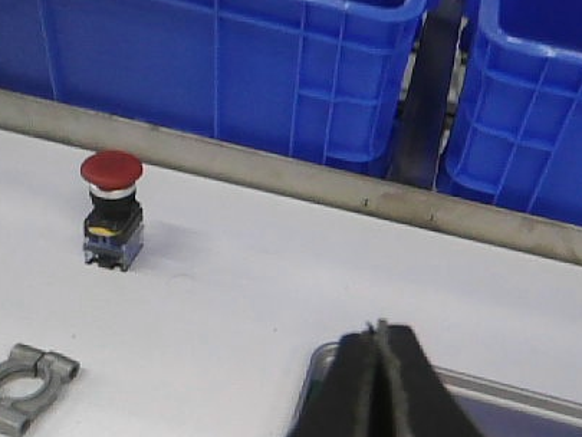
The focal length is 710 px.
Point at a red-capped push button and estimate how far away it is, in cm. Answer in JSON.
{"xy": [112, 170], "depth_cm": 46.4}
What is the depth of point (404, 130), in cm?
64.2
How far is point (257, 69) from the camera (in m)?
0.544
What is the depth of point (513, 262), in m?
0.581
